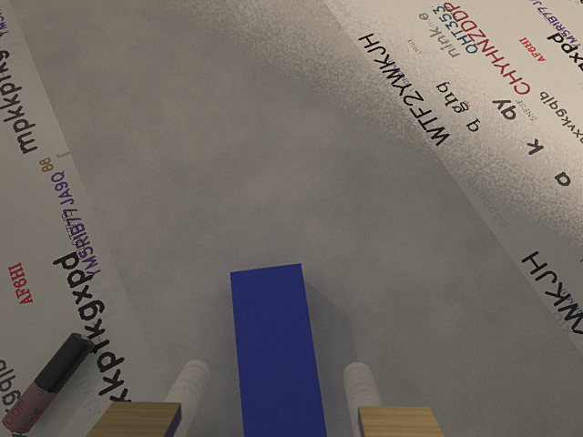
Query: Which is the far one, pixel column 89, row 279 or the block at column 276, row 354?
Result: pixel column 89, row 279
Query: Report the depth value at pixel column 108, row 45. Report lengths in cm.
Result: around 27.0 centimetres
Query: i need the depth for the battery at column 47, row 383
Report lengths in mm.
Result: around 184 millimetres
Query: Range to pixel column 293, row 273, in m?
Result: around 0.191 metres
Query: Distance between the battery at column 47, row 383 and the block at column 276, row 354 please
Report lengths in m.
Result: around 0.121 metres
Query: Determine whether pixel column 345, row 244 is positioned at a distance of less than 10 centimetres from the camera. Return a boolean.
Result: false
